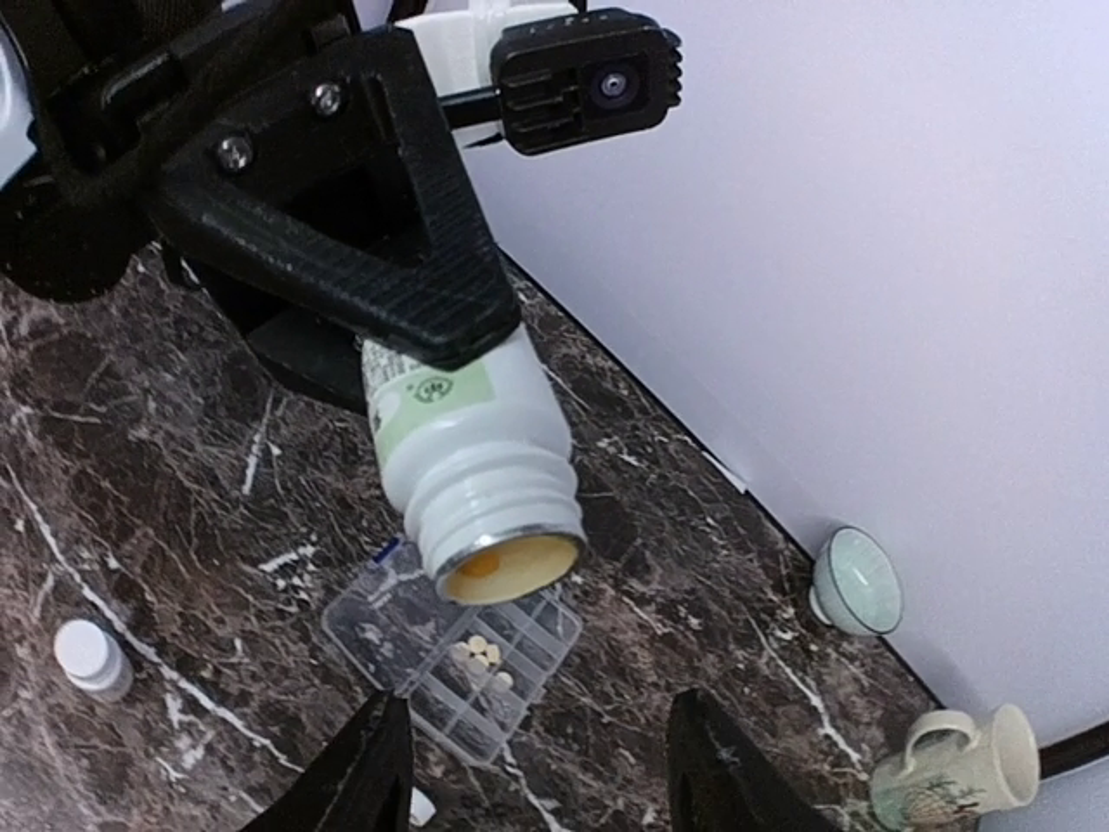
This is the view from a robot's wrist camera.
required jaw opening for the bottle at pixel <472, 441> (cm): 3
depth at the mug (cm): 33
